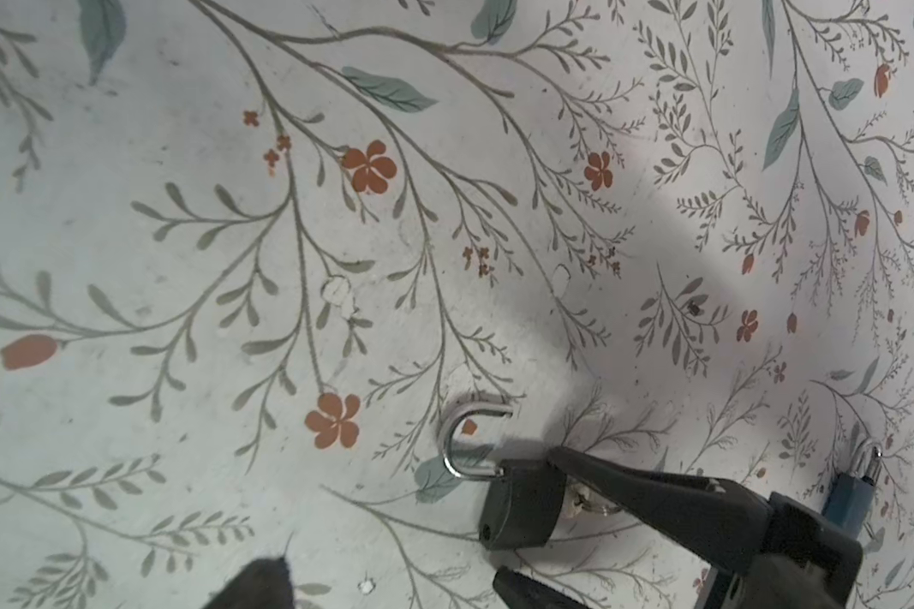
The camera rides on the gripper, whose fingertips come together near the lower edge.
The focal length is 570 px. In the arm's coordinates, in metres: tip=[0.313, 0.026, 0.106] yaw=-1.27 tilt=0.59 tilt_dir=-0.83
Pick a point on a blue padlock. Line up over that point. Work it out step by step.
Blue padlock: pixel (850, 497)
Spot straight below the gripper: (339, 367)
Error right in the picture ≈ 0.310 m
Error up in the picture ≈ -0.148 m
Picture right, in the arm's axes = (cos(yaw), sin(yaw)) = (cos(-1.27), sin(-1.27)) = (0.296, -0.955)
Picture up, in the arm's axes = (-sin(yaw), cos(yaw)) = (0.955, 0.296)
Move = error right × picture right + error up × picture up = 0.310 × (0.296, -0.955) + (-0.148) × (0.955, 0.296) = (-0.050, -0.340) m
New position = tip + move = (0.313, 0.026) + (-0.050, -0.340) = (0.263, -0.314) m
Length of the move = √((-0.050)² + (-0.340)²) = 0.344 m
Lined up already (within 0.02 m)? 0.344 ≥ 0.02, so no
